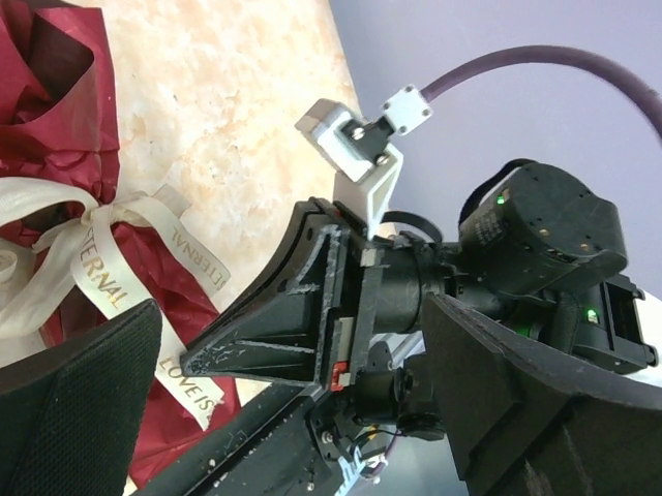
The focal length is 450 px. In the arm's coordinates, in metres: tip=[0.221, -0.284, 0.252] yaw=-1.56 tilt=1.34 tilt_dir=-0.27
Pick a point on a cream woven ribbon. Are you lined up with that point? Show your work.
Cream woven ribbon: pixel (84, 262)
Where the gripper would land if it went straight down: (24, 354)
Gap right in the image ≈ -0.018 m (measured in the arm's xy plane; from this camera angle, the point appears right of the landing spot)
Gap up in the image ≈ 0.036 m
Image right, in the arm's axes = (cos(yaw), sin(yaw)) = (cos(-1.56), sin(-1.56)) = (0.011, -1.000)
Image up, in the arm's axes = (-sin(yaw), cos(yaw)) = (1.000, 0.011)
Move = gap right * image right + gap up * image up = -0.018 * (0.011, -1.000) + 0.036 * (1.000, 0.011) = (0.036, 0.018) m
Goal = tip + move = (0.221, -0.284) + (0.036, 0.018) = (0.257, -0.266) m
Length of the move = sqrt(0.036^2 + 0.018^2) = 0.040 m
Lined up (within 0.02 m)? 0.040 >= 0.02, so no
